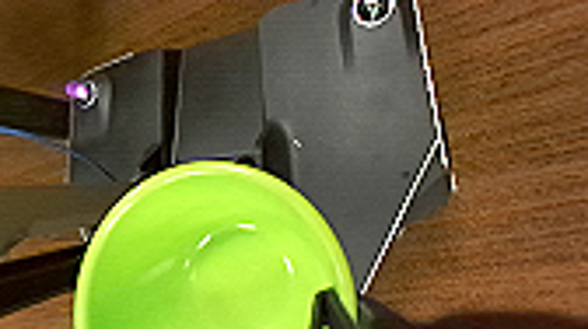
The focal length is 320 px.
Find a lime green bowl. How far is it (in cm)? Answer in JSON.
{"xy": [211, 257], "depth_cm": 16.6}
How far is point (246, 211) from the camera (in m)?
0.154
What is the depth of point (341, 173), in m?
0.417
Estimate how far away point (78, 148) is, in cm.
60.7
